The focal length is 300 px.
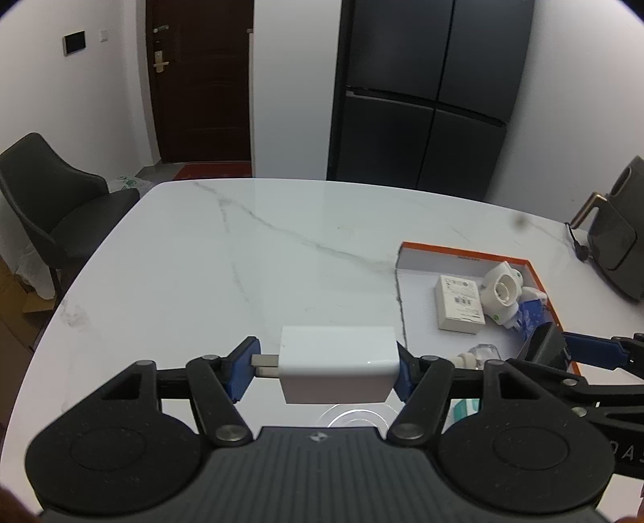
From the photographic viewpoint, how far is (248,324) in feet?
1.119

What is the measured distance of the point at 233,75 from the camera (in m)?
1.648

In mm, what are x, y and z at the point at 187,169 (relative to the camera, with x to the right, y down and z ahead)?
(-1044, -829, 2060)

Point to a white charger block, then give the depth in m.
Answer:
(338, 364), 0.109 m

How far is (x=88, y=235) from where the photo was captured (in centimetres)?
82.7

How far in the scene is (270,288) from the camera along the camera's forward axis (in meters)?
0.384

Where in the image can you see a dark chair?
(52,201)

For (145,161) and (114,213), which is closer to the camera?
(114,213)

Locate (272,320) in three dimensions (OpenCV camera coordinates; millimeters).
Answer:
(-59, 52, 349)

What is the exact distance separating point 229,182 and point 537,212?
47.45 inches

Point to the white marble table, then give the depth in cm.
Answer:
(262, 262), 41.8 cm

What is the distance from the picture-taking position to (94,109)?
1222 mm

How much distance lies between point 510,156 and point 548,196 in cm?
35.4

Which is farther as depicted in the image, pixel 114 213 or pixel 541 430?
pixel 114 213

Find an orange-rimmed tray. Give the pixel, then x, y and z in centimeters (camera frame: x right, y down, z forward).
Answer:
(463, 252), at (20.2, -3.5, 39.9)

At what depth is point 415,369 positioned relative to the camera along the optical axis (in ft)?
0.336

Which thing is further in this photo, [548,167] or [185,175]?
[185,175]

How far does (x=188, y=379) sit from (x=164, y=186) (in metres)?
0.604

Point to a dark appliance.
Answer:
[616,241]

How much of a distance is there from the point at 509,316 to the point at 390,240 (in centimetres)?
22.3

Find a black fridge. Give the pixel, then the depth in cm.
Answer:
[435,93], 104.9 cm

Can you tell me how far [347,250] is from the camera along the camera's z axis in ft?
1.467

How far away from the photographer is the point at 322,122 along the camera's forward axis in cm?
115.5
